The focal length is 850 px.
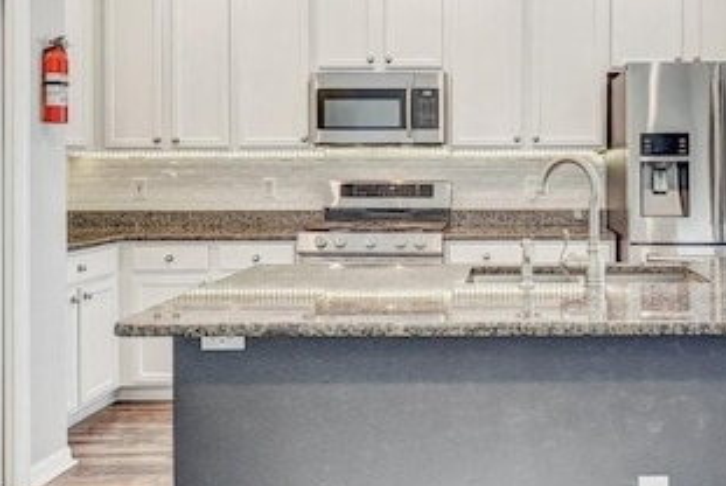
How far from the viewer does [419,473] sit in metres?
2.24

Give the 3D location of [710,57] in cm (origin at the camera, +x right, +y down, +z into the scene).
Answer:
(190, -101, 438)

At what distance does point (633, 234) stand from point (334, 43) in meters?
1.93

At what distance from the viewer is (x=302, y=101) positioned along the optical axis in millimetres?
4732

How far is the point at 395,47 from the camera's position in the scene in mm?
4630

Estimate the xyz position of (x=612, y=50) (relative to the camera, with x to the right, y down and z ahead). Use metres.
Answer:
(1.37, -1.06, 4.46)

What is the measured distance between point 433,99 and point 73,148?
1.89 meters

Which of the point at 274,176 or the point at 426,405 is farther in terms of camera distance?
the point at 274,176

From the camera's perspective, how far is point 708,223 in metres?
3.99

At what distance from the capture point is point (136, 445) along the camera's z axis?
4.04 meters

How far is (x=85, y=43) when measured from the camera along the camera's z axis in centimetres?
473

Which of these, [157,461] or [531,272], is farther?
[157,461]

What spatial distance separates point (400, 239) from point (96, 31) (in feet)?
6.70

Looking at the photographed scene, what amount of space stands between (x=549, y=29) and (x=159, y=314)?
3.12m

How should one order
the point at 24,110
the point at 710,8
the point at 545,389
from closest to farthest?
the point at 545,389
the point at 24,110
the point at 710,8

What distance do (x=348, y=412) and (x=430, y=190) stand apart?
9.03 ft

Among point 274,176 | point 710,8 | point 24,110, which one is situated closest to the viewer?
point 24,110

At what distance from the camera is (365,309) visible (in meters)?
2.09

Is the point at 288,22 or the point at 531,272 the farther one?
the point at 288,22

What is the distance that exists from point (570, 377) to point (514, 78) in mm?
2722

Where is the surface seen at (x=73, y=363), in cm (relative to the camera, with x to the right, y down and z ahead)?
(-130, 53, 419)

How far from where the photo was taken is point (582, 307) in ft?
6.69

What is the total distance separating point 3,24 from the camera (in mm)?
3266
